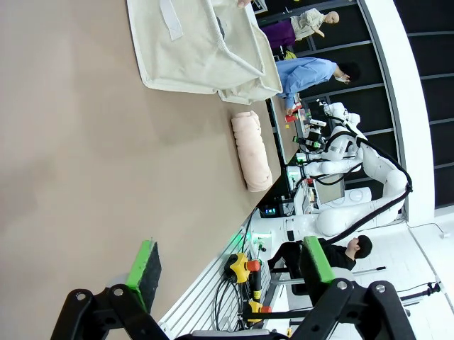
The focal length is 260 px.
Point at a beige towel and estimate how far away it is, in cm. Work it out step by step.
Pixel: (252, 150)
Edge pixels: (242, 112), (260, 191)
Size in pixels = sqrt((260 - 242)**2 + (191 - 112)**2) = 81 px
Actual size ~ 21.6 cm
Distance from the camera = focal length * actual size / size in pixels = 260 * 21.6 / 81 = 69.3 cm
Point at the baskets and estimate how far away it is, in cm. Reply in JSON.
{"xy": [198, 49], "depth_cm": 32.6}
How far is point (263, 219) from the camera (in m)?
1.11
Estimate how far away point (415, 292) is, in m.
0.58
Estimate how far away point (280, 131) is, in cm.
217.5
